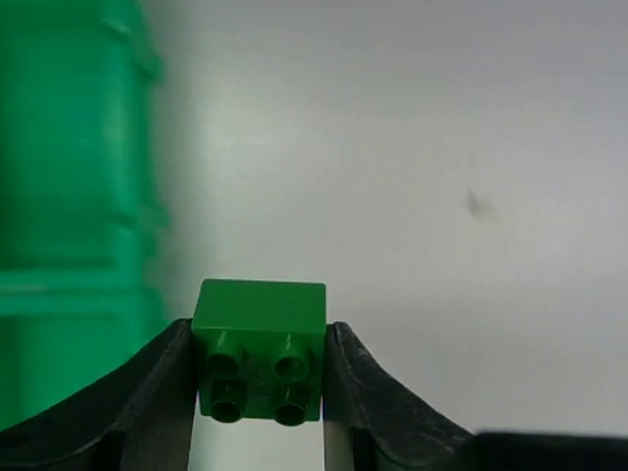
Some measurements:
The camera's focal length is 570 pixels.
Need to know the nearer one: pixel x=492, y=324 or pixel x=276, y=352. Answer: pixel x=276, y=352
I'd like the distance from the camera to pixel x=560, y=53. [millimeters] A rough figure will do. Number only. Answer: 356
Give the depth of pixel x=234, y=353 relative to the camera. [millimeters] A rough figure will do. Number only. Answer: 128
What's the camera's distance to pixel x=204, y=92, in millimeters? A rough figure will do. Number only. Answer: 358
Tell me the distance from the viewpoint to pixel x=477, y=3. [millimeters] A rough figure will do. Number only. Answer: 356
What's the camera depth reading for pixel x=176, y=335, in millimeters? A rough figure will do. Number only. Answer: 128
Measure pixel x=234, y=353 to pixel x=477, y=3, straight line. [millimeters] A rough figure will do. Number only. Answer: 305
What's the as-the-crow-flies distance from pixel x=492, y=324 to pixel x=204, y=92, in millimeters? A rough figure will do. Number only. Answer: 232
